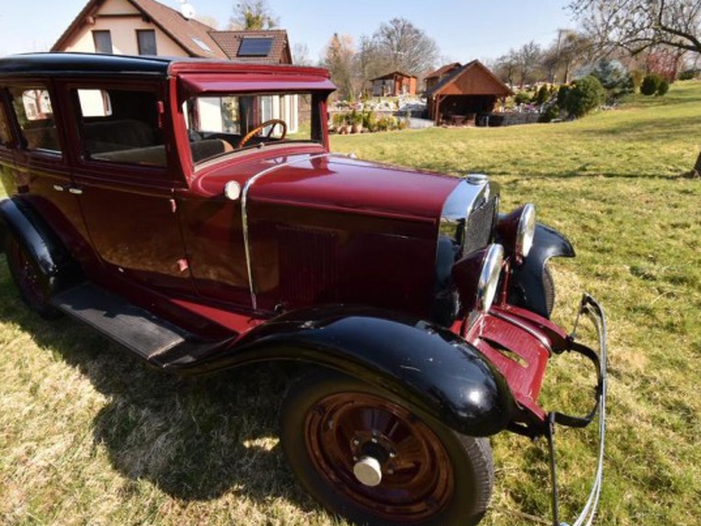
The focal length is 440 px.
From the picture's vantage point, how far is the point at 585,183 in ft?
28.0

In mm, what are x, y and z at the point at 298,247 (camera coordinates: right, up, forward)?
(-306, 93, 2505)

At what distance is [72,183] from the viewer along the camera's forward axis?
9.78 ft

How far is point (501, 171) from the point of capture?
10119mm

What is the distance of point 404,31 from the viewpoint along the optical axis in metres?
60.8

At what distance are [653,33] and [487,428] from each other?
9761 mm

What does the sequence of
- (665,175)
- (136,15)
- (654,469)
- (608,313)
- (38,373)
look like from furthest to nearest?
(136,15), (665,175), (608,313), (38,373), (654,469)

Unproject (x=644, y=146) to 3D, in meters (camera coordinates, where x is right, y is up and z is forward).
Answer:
(7.82, 3.14, 12.31)

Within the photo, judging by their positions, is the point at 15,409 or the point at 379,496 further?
the point at 15,409

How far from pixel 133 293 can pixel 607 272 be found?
4590 millimetres

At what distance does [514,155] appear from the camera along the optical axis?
1228cm

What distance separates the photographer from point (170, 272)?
9.75ft

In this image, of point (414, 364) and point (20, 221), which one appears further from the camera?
point (20, 221)

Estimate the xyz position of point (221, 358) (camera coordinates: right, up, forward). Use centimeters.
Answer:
(-68, -49, 227)

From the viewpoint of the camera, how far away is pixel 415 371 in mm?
1738

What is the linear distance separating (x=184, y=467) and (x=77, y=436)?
0.75m

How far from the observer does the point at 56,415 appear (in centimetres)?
271

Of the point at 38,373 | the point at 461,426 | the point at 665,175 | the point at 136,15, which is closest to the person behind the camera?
the point at 461,426

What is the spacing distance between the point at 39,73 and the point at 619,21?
976 cm

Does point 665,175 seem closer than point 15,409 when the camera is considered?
No

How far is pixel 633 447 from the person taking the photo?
2637mm

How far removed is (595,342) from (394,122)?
23524mm

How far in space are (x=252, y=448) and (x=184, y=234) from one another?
4.47 feet
